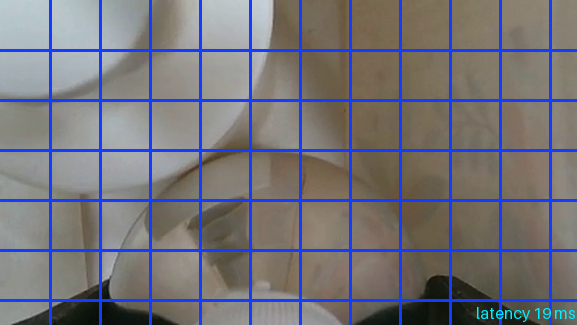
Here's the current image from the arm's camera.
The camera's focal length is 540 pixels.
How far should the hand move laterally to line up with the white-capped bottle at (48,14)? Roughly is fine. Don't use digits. left by three centimetres
